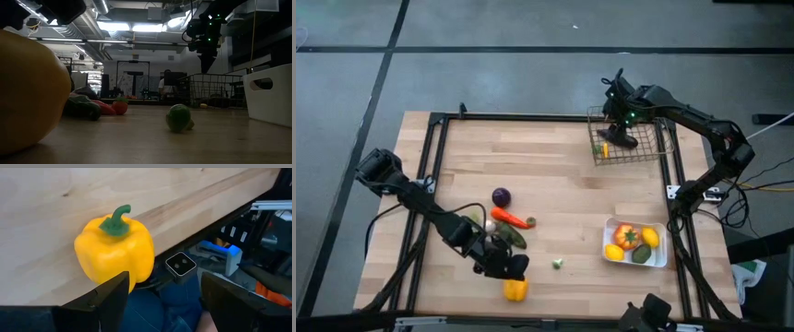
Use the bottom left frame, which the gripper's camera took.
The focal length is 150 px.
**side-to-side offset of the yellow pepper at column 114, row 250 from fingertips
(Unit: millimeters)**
left by 39

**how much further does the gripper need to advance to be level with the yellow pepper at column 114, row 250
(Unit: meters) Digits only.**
0.026

